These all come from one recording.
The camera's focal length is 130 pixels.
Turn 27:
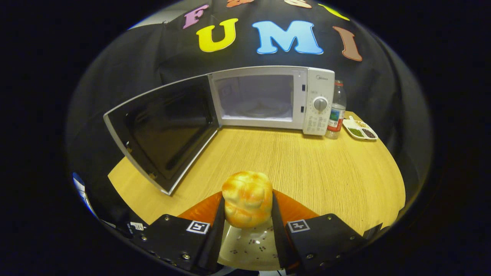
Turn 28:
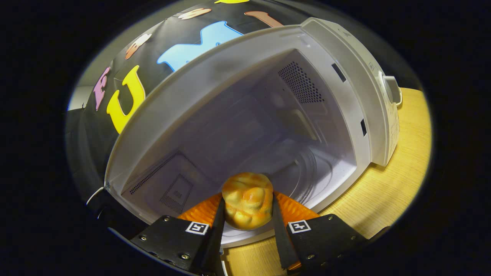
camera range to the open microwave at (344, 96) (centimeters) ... 9.4
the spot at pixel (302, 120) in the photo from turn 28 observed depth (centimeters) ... 19.2
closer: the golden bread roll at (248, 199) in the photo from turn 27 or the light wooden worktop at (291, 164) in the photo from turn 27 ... golden bread roll
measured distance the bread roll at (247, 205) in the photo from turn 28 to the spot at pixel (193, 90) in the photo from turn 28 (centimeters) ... 11.7
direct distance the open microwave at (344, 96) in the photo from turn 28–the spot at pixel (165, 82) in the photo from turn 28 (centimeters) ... 16.7
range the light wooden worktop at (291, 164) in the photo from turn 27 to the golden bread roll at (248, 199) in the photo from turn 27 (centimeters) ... 22.9
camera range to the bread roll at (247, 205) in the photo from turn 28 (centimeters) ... 10.0
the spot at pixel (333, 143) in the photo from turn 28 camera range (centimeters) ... 15.0
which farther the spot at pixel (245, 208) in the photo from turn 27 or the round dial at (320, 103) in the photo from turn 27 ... round dial at (320, 103) in the photo from turn 27
